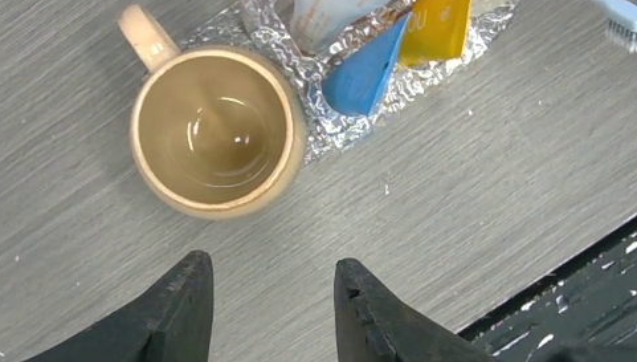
Give me the range from the camera to point column 106, row 204. [meters]
Answer: ~0.387 meters
Is point column 69, row 147 at a shallower depth than point column 411, row 73? Answer yes or no.
Answer: No
Quick check: how far is point column 131, row 226 from point column 106, row 204 (meters)?
Answer: ~0.023 meters
Any idea how far point column 411, row 73 is from point column 552, row 275 (meters)?
Answer: ~0.204 meters
